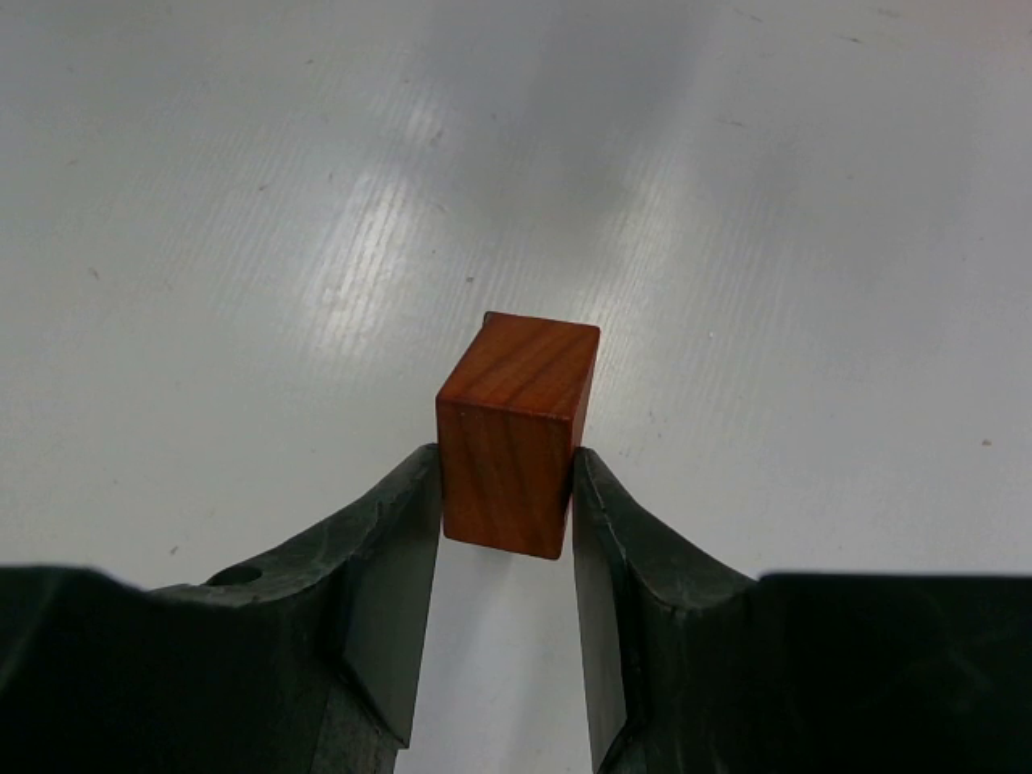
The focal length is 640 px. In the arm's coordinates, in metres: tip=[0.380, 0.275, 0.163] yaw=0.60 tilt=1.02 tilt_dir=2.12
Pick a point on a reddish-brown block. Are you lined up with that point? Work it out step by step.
Reddish-brown block: pixel (513, 423)
Spot straight below the gripper: (506, 462)
Error right in the image ≈ 0.000 m
Error up in the image ≈ 0.007 m
Image right, in the arm's axes = (cos(yaw), sin(yaw)) = (cos(0.60), sin(0.60)) = (0.825, 0.565)
Image up, in the arm's axes = (-sin(yaw), cos(yaw)) = (-0.565, 0.825)
Move = error right × image right + error up × image up = 0.000 × (0.825, 0.565) + 0.007 × (-0.565, 0.825) = (-0.004, 0.006) m
New position = tip + move = (0.380, 0.275) + (-0.004, 0.006) = (0.376, 0.281) m
Distance to move = √((-0.004)² + 0.006²) = 0.007 m
Lined up (within 0.02 m)? 0.007 < 0.02, so yes
